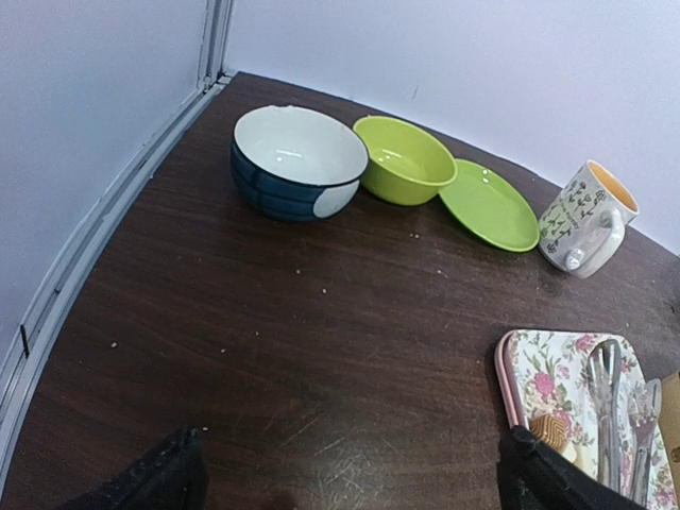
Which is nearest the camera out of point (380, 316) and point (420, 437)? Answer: point (420, 437)
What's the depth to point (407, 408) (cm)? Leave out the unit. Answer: 22.9
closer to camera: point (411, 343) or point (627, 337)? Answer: point (411, 343)
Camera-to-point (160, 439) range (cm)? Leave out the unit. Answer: 16.8
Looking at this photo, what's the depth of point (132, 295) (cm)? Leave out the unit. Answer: 21.5
